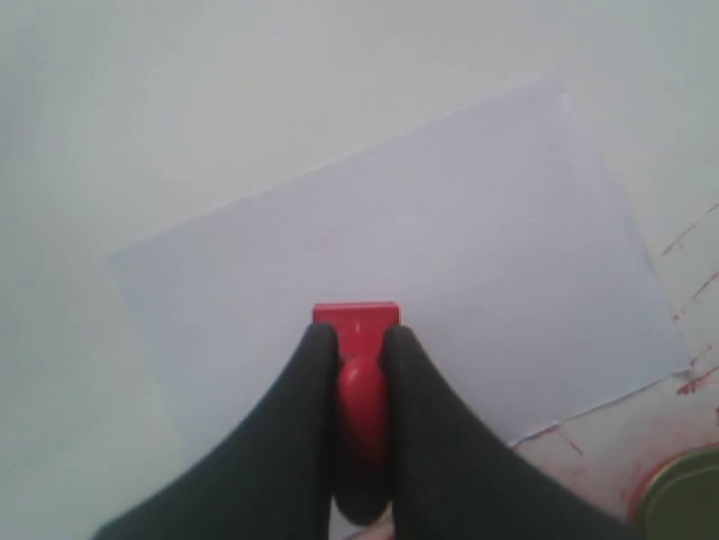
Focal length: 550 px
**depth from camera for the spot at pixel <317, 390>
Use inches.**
Around 3.9 inches.

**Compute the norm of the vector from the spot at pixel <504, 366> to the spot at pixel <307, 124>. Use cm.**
Approximately 9.5 centimeters.

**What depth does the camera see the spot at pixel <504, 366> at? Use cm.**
I'd estimate 16.7 centimeters.

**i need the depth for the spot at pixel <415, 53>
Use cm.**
It's about 17.2 centimeters away.

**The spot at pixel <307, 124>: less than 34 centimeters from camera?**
Yes.

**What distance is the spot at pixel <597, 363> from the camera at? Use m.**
It's 0.167 meters away.

